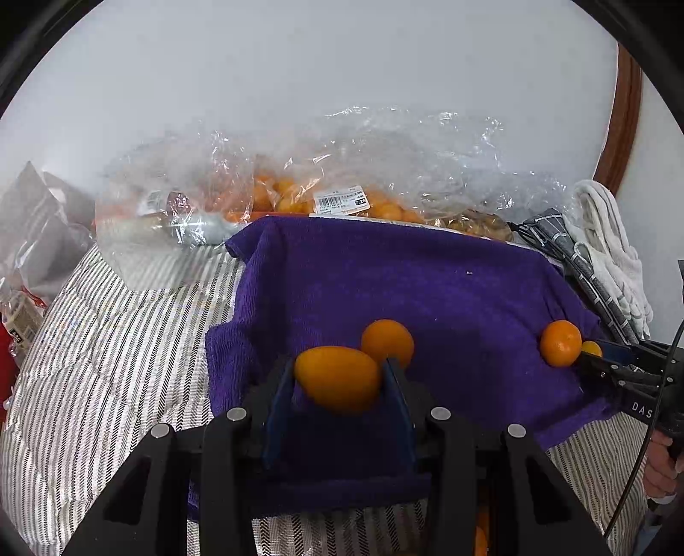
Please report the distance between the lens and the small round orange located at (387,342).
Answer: 14.2 centimetres
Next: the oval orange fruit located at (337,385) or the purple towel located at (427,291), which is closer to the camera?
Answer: the oval orange fruit
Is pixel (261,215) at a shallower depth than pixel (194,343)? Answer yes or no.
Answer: no
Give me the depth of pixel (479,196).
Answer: 28.5 centimetres
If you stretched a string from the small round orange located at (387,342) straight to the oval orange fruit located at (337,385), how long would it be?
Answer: 4.8 centimetres
